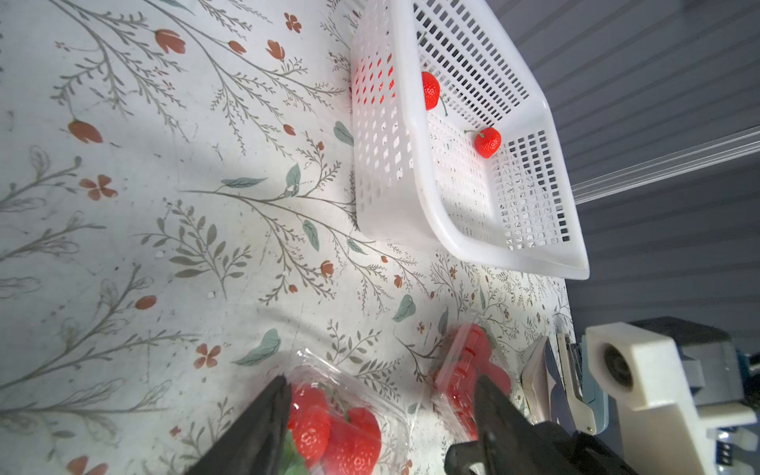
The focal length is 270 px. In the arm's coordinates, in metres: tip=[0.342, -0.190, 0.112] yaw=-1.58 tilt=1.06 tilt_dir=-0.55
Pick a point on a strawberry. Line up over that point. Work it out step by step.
Strawberry: at (352, 454)
Spot straight below the gripper: (272, 373)
Gap right in the picture ≈ 0.032 m
Gap up in the picture ≈ -0.037 m
Picture right, in the arm's axes = (cos(yaw), sin(yaw)) = (cos(-1.58), sin(-1.58)) = (-0.009, -1.000)
Picture up, in the arm's axes = (-sin(yaw), cos(yaw)) = (1.000, -0.009)
Move = gap right * picture right + gap up * picture up = 0.032 * (-0.009, -1.000) + (-0.037) * (1.000, -0.009) = (-0.037, -0.032) m
Goal = tip + move = (0.342, -0.190) + (-0.037, -0.032) = (0.305, -0.222) m
Distance to move = sqrt((-0.037)^2 + (-0.032)^2) = 0.049 m
Already lined up (within 0.02 m)? 0.049 >= 0.02, so no
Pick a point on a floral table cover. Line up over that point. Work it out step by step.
Floral table cover: at (188, 259)
Spot straight below the gripper: (272, 373)
Gap right in the picture ≈ -0.055 m
Gap up in the picture ≈ 0.055 m
Picture right, in the arm's axes = (cos(yaw), sin(yaw)) = (cos(-1.58), sin(-1.58)) = (-0.009, -1.000)
Picture up, in the arm's axes = (-sin(yaw), cos(yaw)) = (1.000, -0.009)
Move = gap right * picture right + gap up * picture up = -0.055 * (-0.009, -1.000) + 0.055 * (1.000, -0.009) = (0.055, 0.055) m
Goal = tip + move = (0.342, -0.190) + (0.055, 0.055) = (0.397, -0.135) m
Distance to move = sqrt(0.055^2 + 0.055^2) = 0.078 m
Already lined up (within 0.02 m)? 0.078 >= 0.02, so no
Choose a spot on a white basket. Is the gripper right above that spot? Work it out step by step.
White basket: at (494, 208)
Spot straight below the gripper: (272, 373)
Gap right in the picture ≈ 0.319 m
Gap up in the picture ≈ 0.206 m
Picture right, in the arm's axes = (cos(yaw), sin(yaw)) = (cos(-1.58), sin(-1.58)) = (-0.009, -1.000)
Picture up, in the arm's axes = (-sin(yaw), cos(yaw)) = (1.000, -0.009)
Move = gap right * picture right + gap up * picture up = 0.319 * (-0.009, -1.000) + 0.206 * (1.000, -0.009) = (0.203, -0.321) m
Goal = tip + move = (0.342, -0.190) + (0.203, -0.321) = (0.545, -0.511) m
Distance to move = sqrt(0.203^2 + (-0.321)^2) = 0.380 m
Lined up (within 0.02 m)? 0.380 >= 0.02, so no
